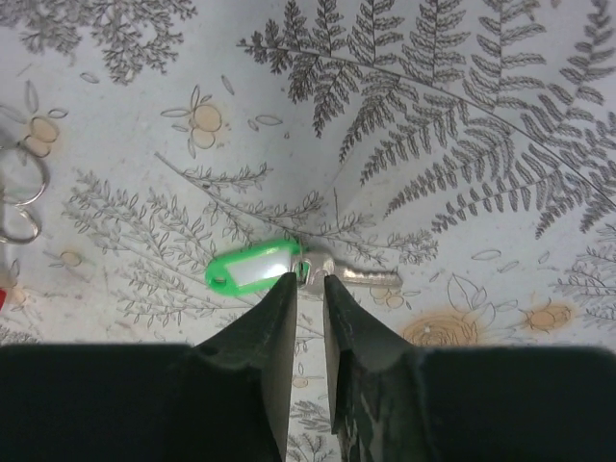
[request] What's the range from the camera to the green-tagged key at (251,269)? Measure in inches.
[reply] Roughly 6.6 inches.
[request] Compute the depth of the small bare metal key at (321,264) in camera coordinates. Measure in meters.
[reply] Roughly 0.167 meters.
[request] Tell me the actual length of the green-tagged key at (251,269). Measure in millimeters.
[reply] Roughly 41 millimeters.
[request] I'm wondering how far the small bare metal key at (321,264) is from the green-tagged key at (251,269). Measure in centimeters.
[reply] Roughly 3.1 centimeters.
